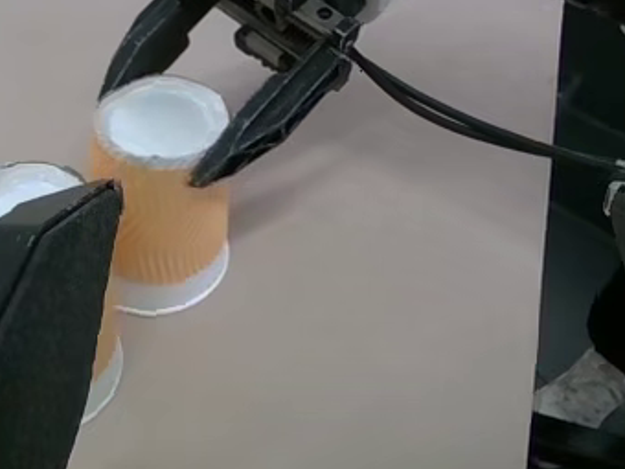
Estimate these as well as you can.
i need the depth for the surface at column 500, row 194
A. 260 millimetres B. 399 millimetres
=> B. 399 millimetres
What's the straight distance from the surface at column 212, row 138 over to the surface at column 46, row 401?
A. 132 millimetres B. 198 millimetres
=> B. 198 millimetres
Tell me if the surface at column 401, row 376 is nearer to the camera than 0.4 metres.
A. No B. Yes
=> B. Yes
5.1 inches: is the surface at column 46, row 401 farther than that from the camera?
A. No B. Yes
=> A. No
